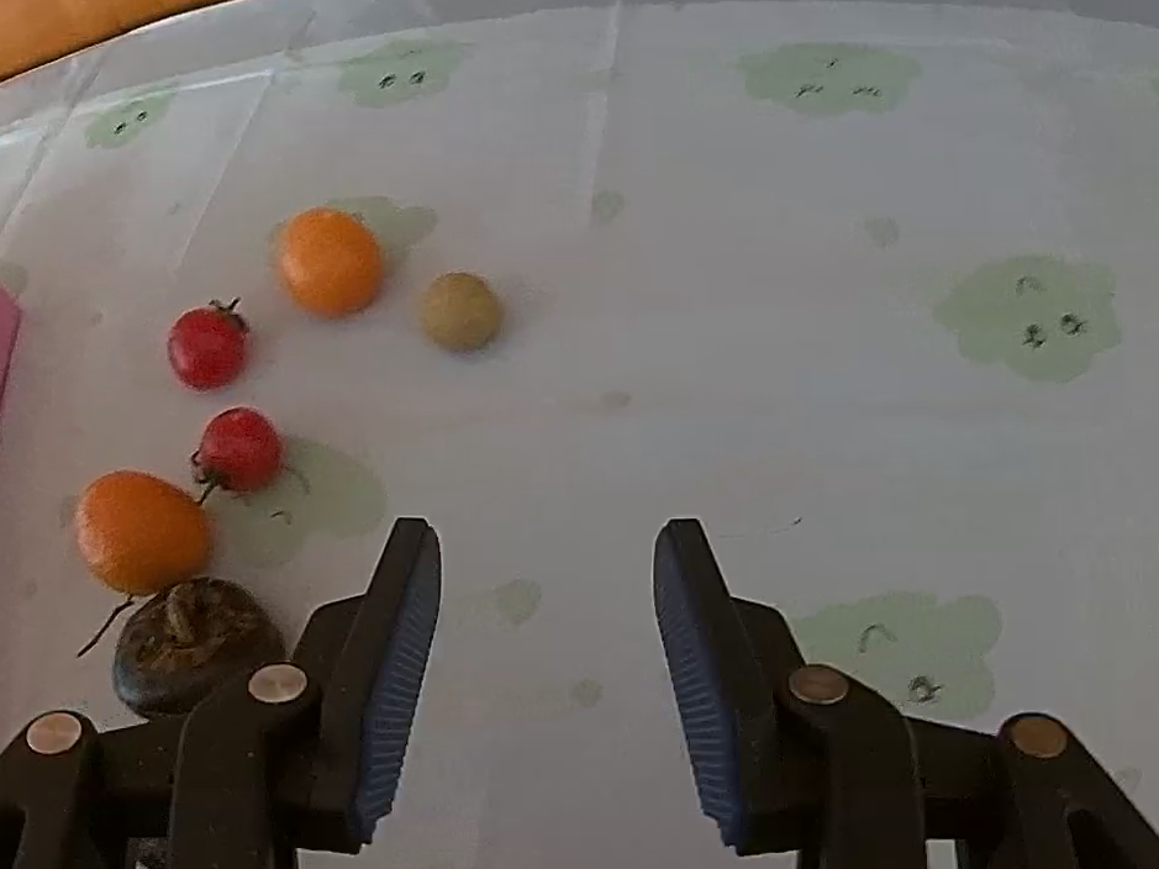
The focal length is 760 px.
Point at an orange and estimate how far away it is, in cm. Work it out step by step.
Position in the image: (325, 252)
Opposite edges: (328, 207), (328, 316)
Size in pixels = 316 - 207 = 109 px
Real size ~ 3.6 cm
Depth = focal length * real size / size in pixels = 760 * 3.6 / 109 = 25.1 cm
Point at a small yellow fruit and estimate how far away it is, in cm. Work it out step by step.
Position in the image: (462, 314)
Opposite edges: (431, 283), (489, 342)
Size in pixels = sqrt((489 - 431)**2 + (342 - 283)**2) = 83 px
Real size ~ 2.5 cm
Depth = focal length * real size / size in pixels = 760 * 2.5 / 83 = 22.9 cm
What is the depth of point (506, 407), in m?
0.220
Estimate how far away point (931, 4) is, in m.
0.271
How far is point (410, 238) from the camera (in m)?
0.262
